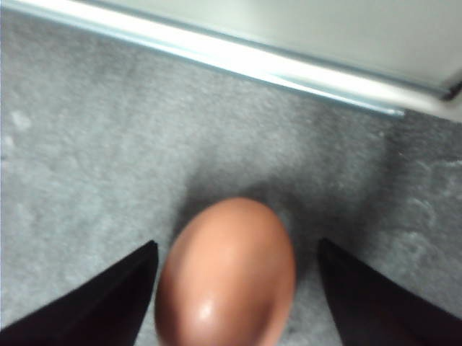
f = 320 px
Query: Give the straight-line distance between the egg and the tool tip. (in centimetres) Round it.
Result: That's about 3 centimetres.
